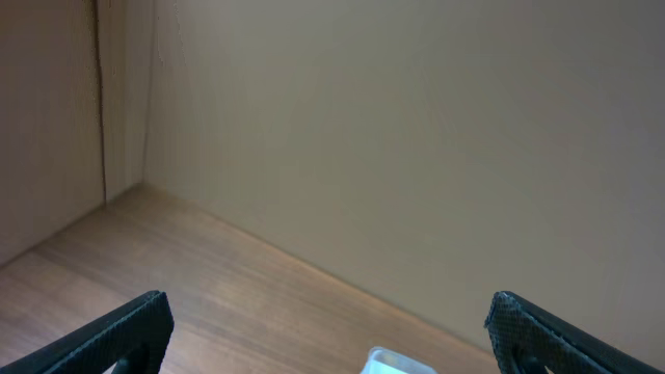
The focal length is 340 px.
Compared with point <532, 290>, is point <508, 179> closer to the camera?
Yes.
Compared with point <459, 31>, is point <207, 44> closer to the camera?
No.
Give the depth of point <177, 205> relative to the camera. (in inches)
32.6
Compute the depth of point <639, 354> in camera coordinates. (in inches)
26.5
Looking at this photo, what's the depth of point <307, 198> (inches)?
28.4
